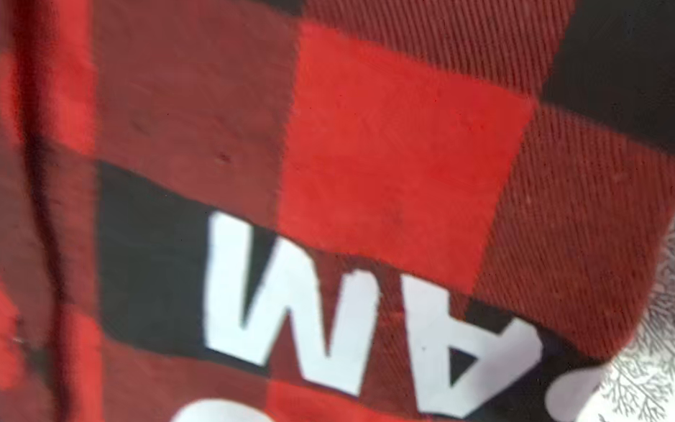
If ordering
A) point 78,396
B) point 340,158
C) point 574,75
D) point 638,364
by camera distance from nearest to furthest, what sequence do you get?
point 574,75 < point 340,158 < point 638,364 < point 78,396

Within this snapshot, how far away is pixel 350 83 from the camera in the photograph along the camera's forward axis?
80 mm

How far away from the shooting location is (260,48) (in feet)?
0.276

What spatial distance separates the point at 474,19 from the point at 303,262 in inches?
2.07

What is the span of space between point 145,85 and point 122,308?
0.050m

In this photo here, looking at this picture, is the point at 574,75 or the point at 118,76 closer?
the point at 574,75

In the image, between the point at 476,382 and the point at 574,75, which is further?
the point at 476,382

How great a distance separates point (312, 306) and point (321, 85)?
0.135 feet

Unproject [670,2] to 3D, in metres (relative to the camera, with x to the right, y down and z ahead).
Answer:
(0.047, -0.028, 0.058)

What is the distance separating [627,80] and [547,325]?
0.042 metres

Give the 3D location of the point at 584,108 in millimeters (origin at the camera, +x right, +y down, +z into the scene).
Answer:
(37, -15, 66)

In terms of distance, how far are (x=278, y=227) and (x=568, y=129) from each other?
0.055 m

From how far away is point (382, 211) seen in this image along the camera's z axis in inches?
3.39

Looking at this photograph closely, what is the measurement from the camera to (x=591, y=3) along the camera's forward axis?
0.201 feet

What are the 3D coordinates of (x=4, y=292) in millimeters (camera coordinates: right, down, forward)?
(-74, 17, 140)

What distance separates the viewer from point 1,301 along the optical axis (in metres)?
0.144

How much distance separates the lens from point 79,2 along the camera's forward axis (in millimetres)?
97

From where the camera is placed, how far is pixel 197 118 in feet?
0.312

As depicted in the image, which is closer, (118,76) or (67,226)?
(118,76)

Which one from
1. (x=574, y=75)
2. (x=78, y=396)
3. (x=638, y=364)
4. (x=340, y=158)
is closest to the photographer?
(x=574, y=75)

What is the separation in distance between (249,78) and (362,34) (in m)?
0.022

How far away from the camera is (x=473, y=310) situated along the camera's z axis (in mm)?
85

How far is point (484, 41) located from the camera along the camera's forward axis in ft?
0.226
